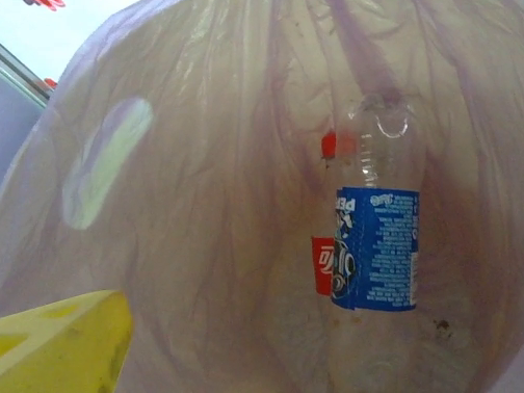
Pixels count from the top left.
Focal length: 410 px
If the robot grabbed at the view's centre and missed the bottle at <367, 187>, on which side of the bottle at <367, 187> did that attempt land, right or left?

Left.

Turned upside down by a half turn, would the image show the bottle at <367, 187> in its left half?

Yes.

